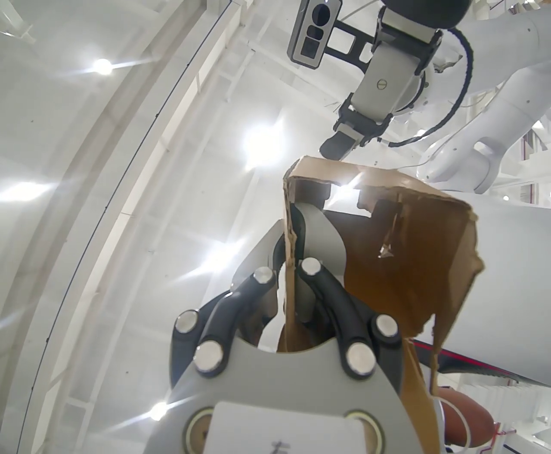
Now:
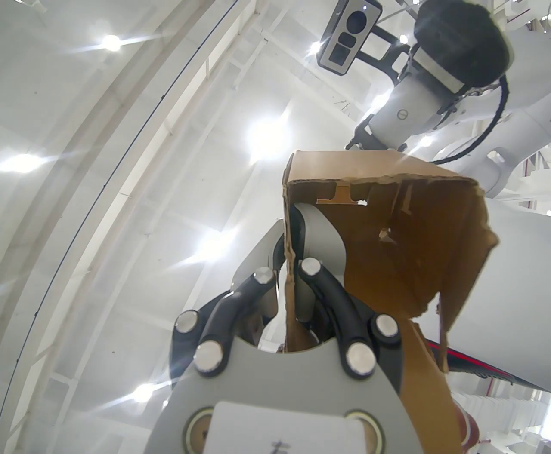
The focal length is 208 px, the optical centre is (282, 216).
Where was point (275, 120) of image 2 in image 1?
[269, 127]
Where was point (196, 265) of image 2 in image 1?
[201, 277]
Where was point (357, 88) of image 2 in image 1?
[347, 89]
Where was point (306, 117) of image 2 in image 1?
[299, 121]
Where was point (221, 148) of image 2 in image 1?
[218, 160]
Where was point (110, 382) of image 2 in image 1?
[126, 402]
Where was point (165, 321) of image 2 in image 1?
hidden
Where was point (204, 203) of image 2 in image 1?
[205, 215]
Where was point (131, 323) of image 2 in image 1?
[142, 342]
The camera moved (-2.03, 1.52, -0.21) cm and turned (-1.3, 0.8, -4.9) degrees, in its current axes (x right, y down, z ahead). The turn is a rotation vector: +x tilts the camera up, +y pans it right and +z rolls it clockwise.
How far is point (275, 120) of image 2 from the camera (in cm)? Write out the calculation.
Same point in image 1: (269, 127)
Lens distortion: small
Without the rotation = (269, 127) rotated by (1.3, -0.8, 4.9) degrees = (274, 120)
Disparity in x = 274 − 275 = -1 px, too small to triangulate
Depth by eye ≈ 389.1 cm
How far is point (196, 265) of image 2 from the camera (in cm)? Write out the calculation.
Same point in image 1: (201, 277)
Lens distortion: small
Without the rotation = (201, 277) rotated by (1.3, -0.8, 4.9) degrees = (193, 265)
Disparity in x = 193 − 196 = -3 px, too small to triangulate
Depth by eye ≈ 398.7 cm
